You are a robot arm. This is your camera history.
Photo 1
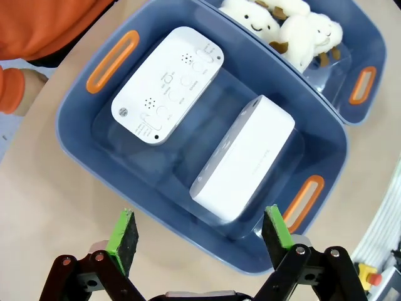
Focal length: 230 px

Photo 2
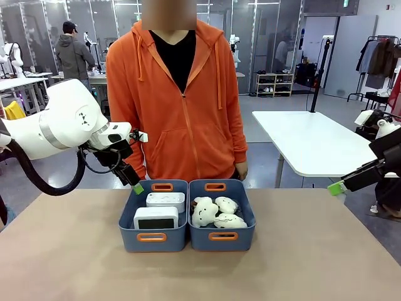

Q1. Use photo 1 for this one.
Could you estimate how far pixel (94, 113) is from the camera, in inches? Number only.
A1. 10.2

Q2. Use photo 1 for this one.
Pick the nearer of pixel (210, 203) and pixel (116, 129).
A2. pixel (210, 203)

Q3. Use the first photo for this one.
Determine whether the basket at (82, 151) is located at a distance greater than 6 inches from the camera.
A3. Yep.

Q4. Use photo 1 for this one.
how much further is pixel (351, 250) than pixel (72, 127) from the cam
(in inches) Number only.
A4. 5.2

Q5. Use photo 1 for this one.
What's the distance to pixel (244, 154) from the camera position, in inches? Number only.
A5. 8.6

